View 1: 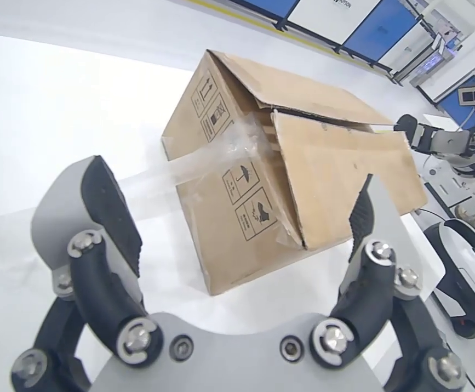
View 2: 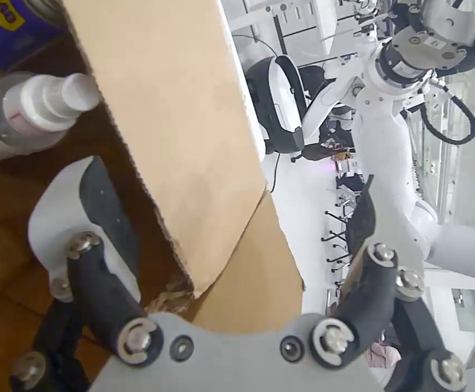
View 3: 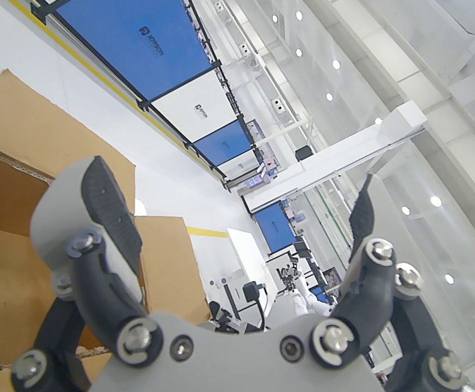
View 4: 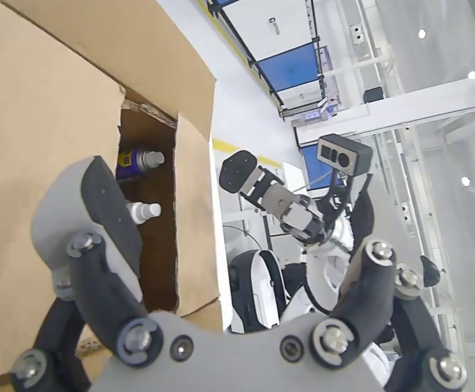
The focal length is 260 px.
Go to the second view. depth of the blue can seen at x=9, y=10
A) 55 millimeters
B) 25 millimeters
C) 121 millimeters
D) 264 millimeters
C)
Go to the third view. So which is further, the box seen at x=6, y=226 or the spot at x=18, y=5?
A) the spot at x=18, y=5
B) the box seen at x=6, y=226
A)
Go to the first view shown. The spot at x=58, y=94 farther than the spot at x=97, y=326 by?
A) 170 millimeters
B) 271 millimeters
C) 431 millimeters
B)
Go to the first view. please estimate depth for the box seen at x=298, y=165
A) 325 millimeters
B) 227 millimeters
B)
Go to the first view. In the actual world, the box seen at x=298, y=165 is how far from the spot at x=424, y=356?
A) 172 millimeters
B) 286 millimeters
A)
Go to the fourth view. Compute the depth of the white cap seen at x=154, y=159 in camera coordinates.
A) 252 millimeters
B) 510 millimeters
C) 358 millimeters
C)
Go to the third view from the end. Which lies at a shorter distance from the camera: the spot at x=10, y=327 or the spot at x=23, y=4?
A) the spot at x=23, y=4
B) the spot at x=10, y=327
A)
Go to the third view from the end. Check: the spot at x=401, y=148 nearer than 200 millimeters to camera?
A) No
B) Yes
A)
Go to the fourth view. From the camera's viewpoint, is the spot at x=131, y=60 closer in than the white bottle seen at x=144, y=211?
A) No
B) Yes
B)
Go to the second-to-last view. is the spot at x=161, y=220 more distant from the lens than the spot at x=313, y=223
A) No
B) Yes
A)
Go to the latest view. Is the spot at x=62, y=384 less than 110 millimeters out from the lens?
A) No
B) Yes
B)
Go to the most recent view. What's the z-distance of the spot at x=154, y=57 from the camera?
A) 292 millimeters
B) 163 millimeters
A)
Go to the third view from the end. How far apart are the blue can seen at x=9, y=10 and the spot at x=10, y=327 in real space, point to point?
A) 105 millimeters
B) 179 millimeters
B)
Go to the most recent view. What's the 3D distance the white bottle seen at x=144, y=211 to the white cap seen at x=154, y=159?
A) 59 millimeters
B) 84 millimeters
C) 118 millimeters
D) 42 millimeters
B)
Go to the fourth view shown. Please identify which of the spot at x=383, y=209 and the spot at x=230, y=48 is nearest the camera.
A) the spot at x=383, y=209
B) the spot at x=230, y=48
A)
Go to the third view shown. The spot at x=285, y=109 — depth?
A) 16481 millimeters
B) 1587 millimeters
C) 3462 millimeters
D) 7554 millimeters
D)
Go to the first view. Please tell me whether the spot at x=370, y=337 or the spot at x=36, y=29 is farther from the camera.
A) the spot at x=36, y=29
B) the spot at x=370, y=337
A)
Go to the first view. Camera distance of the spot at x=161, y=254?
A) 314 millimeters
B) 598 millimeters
A)
